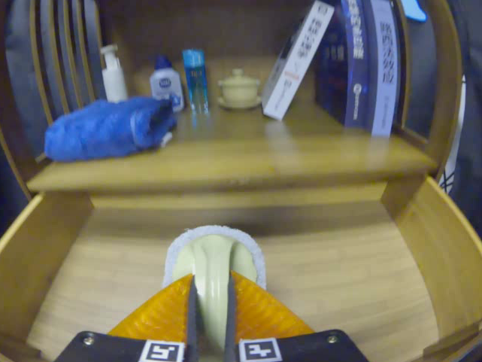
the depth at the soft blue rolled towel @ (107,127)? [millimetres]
The depth is 272 mm.
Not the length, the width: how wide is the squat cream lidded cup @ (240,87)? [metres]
Probably around 0.071 m.
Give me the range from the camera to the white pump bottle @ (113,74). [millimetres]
It's roughly 408 mm from the lens.
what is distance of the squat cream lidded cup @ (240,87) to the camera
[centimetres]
It's roughly 40.6 cm from the lens.
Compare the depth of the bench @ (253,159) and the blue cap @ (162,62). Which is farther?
The blue cap is further away.
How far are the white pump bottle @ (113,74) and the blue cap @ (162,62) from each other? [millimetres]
Roughly 100 mm.
